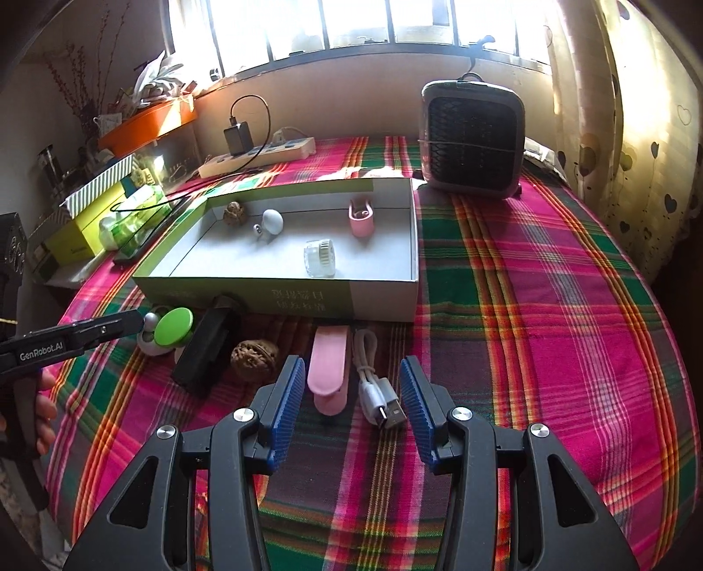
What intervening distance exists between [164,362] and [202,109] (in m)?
0.68

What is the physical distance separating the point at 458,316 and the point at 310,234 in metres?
0.15

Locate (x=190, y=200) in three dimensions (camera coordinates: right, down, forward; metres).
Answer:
(-0.260, -0.153, 0.367)

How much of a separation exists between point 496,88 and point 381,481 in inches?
13.03

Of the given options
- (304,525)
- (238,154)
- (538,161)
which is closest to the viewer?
(304,525)

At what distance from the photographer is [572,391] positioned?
11.2 cm

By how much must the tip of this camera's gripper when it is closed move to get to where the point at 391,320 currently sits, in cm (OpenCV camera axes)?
(2.5, -2.0, 3.6)

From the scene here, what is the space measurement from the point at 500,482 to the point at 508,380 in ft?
0.19

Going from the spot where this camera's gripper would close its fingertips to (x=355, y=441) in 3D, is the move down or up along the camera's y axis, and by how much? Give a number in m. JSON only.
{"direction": "down", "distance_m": 0.037}

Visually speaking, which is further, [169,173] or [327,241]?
[169,173]

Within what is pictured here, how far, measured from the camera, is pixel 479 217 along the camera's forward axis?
242 mm

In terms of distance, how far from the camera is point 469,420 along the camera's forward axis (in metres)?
0.07

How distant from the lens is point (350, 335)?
150mm

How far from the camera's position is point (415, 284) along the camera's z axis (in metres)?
0.14

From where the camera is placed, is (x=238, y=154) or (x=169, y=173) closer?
(x=238, y=154)

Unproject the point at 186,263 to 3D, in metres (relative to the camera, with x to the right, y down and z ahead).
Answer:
(-0.171, -0.032, 0.247)

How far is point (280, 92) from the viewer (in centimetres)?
48.0

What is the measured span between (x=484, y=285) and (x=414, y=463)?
0.431 feet

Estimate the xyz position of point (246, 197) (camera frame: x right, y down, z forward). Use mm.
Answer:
(-117, -110, 277)

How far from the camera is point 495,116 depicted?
0.19 metres

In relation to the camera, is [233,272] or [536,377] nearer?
[536,377]

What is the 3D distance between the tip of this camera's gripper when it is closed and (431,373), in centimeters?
4.7

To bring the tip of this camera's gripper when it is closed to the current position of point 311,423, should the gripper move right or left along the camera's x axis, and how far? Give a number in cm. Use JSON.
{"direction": "left", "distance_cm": 2.1}

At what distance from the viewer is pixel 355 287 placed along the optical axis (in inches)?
5.88

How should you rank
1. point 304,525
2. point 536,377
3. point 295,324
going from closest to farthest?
1. point 304,525
2. point 536,377
3. point 295,324

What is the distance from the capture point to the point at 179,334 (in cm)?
14.4

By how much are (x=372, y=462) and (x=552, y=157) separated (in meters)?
0.48
